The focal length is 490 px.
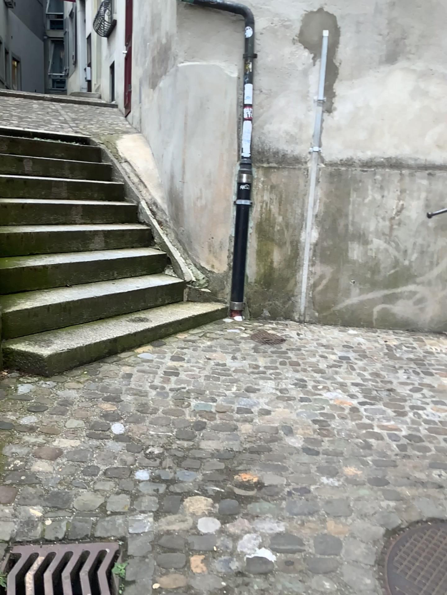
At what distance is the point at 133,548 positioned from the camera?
168 cm

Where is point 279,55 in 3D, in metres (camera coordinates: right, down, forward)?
(0.45, -1.88, 3.94)

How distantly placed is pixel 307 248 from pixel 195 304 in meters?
1.02

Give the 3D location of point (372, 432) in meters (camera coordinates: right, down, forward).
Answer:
(0.75, 0.71, 2.47)

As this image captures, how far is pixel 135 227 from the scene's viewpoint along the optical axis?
4527 mm

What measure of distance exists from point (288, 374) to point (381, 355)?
82 cm

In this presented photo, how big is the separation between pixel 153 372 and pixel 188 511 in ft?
4.00

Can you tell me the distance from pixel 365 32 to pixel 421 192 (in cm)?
133

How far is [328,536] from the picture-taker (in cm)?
175

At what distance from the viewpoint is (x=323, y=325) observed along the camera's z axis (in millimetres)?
4055

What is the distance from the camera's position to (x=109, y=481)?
2.00 metres

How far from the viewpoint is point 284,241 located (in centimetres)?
407

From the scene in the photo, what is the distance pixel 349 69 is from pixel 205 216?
5.35ft

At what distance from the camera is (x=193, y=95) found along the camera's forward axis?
415 cm

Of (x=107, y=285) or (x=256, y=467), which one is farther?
(x=107, y=285)

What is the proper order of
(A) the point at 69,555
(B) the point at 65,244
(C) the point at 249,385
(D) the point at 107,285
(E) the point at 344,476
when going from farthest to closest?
(B) the point at 65,244
(D) the point at 107,285
(C) the point at 249,385
(E) the point at 344,476
(A) the point at 69,555

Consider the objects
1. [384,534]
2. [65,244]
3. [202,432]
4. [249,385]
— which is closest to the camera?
[384,534]

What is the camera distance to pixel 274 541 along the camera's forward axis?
1722 mm

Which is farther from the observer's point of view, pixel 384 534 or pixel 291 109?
pixel 291 109

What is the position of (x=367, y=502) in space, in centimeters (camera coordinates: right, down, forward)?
(57, 83, 195)

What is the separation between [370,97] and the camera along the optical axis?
155 inches

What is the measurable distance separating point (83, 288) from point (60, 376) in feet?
2.95

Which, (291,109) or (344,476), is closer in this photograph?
(344,476)
